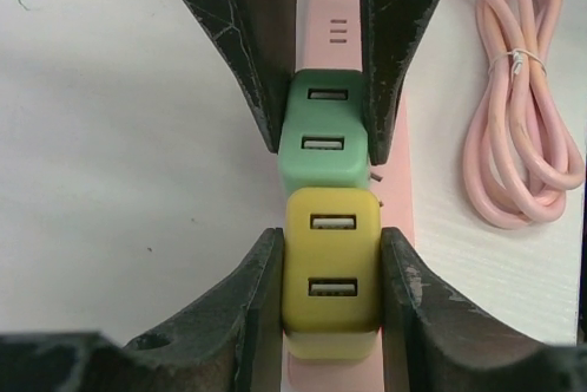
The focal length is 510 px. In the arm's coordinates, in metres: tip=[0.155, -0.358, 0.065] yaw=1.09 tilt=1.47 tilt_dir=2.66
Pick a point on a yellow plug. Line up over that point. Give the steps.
Yellow plug: pixel (333, 271)
Spot straight below the gripper: (336, 239)
Error right in the picture ≈ -0.002 m
Error up in the picture ≈ -0.017 m
Picture right, in the arm's axes = (cos(yaw), sin(yaw)) = (cos(1.09), sin(1.09)) = (0.462, 0.887)
Picture up, in the arm's axes = (-sin(yaw), cos(yaw)) = (-0.887, 0.462)
Move = error right × picture right + error up × picture up = -0.002 × (0.462, 0.887) + (-0.017) × (-0.887, 0.462) = (0.014, -0.010) m
Target = tip + move = (0.155, -0.358) + (0.014, -0.010) = (0.169, -0.368) m
Distance to move = √(0.014² + (-0.010)²) = 0.017 m
Lined up before the move (within 0.02 m)? 0.017 < 0.02, so yes
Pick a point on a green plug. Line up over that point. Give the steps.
Green plug: pixel (328, 130)
Spot straight below the gripper: (336, 239)
Error right in the picture ≈ -0.003 m
Error up in the picture ≈ 0.025 m
Picture right, in the arm's axes = (cos(yaw), sin(yaw)) = (cos(1.09), sin(1.09)) = (0.462, 0.887)
Picture up, in the arm's axes = (-sin(yaw), cos(yaw)) = (-0.887, 0.462)
Move = error right × picture right + error up × picture up = -0.003 × (0.462, 0.887) + 0.025 × (-0.887, 0.462) = (-0.024, 0.009) m
Target = tip + move = (0.155, -0.358) + (-0.024, 0.009) = (0.131, -0.349) m
Distance to move = √((-0.024)² + 0.009²) = 0.026 m
Lined up before the move (within 0.02 m)? 0.026 ≥ 0.02, so no
